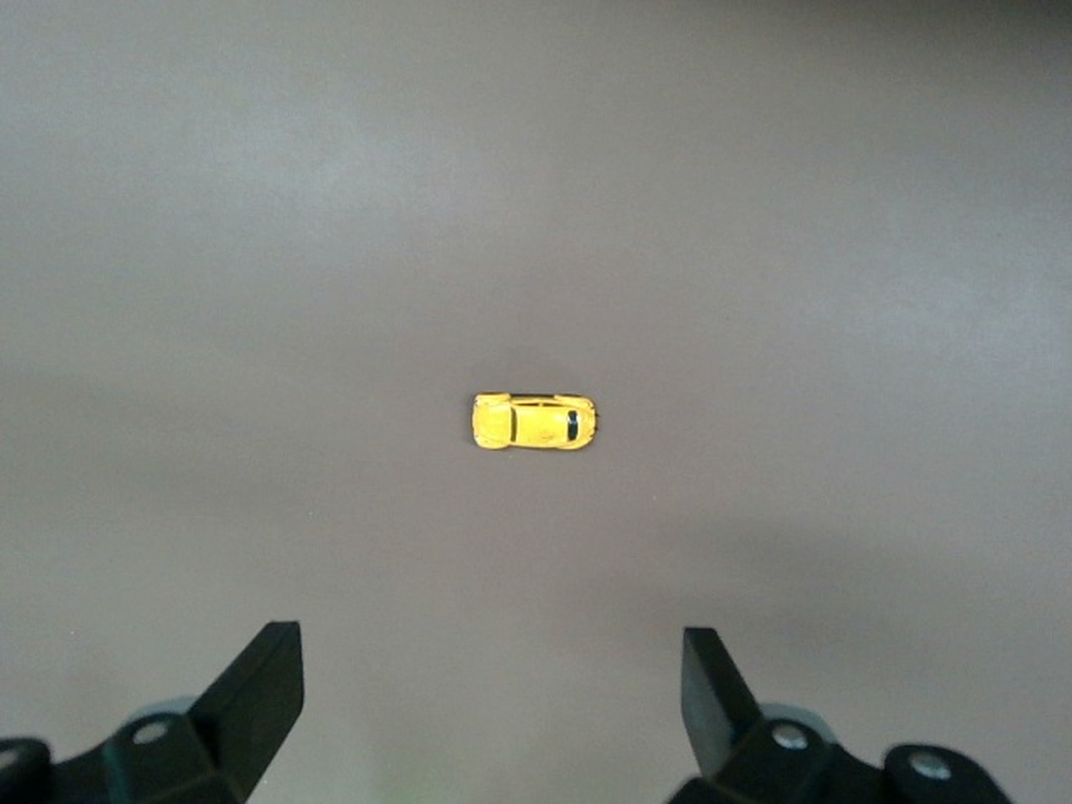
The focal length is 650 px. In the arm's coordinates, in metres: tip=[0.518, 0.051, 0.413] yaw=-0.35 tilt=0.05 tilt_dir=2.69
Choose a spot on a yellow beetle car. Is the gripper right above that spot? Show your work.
Yellow beetle car: pixel (526, 419)
Going straight down, the gripper lands at: (543, 425)
Error right in the image ≈ -0.015 m
Error up in the image ≈ 0.005 m
Image right, in the arm's axes = (cos(yaw), sin(yaw)) = (cos(-0.35), sin(-0.35)) = (0.939, -0.343)
Image up, in the arm's axes = (-sin(yaw), cos(yaw)) = (0.343, 0.939)
Move = error right × image right + error up × image up = -0.015 × (0.939, -0.343) + 0.005 × (0.343, 0.939) = (-0.012, 0.010) m
Goal = tip + move = (0.518, 0.051) + (-0.012, 0.010) = (0.506, 0.061) m
Distance to move = √((-0.012)² + 0.010²) = 0.016 m
Lined up (within 0.02 m)? 0.016 < 0.02, so yes
